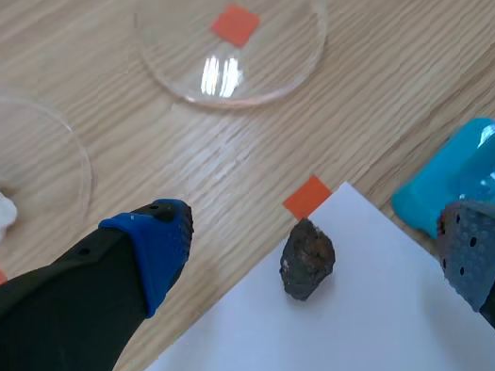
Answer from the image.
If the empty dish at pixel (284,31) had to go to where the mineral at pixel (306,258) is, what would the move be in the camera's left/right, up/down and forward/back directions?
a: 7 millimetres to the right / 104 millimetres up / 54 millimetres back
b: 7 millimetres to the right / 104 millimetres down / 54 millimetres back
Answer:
b
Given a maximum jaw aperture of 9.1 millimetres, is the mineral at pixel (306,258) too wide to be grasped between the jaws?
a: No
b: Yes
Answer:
b
